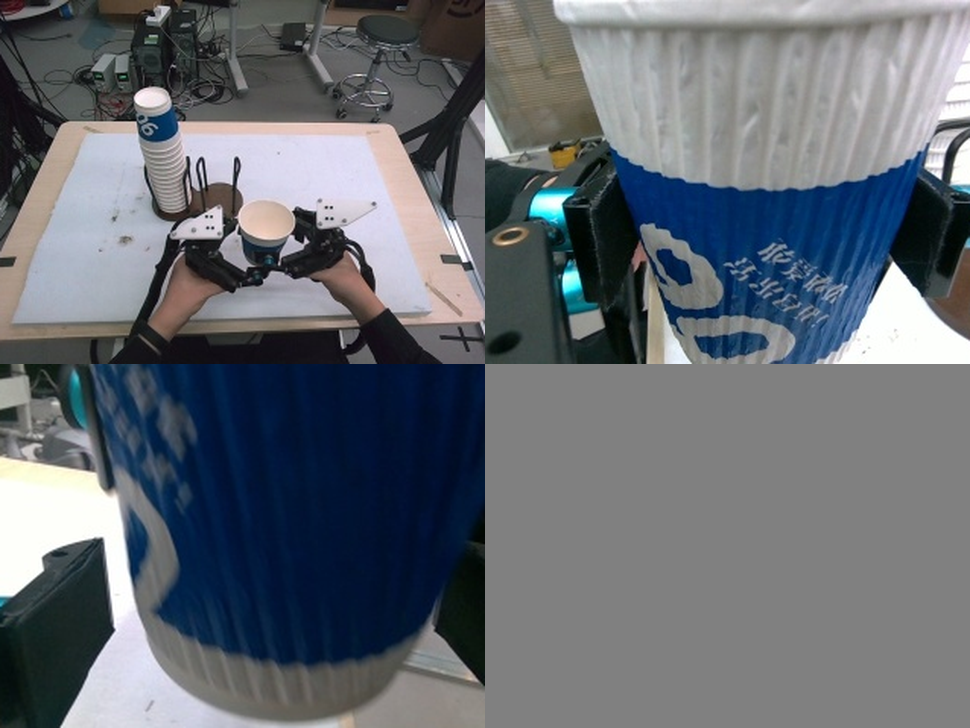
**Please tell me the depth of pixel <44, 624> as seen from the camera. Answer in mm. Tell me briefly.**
In this image, the depth of pixel <44, 624> is roughly 82 mm.

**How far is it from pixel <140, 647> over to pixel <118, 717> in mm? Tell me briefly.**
The real-world distance between pixel <140, 647> and pixel <118, 717> is approximately 55 mm.

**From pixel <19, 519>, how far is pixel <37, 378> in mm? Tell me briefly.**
distance from pixel <19, 519> to pixel <37, 378> is roughly 3704 mm

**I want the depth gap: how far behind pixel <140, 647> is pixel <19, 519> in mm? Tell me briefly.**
Subtracting the depth of pixel <140, 647> from that of pixel <19, 519> gives 129 mm.

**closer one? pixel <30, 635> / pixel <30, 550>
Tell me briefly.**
Between pixel <30, 550> and pixel <30, 635>, the nearer to the camera turns out to be pixel <30, 635>.

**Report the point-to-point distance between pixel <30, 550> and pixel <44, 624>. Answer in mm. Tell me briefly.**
The 3D distance between pixel <30, 550> and pixel <44, 624> comes to 309 mm.

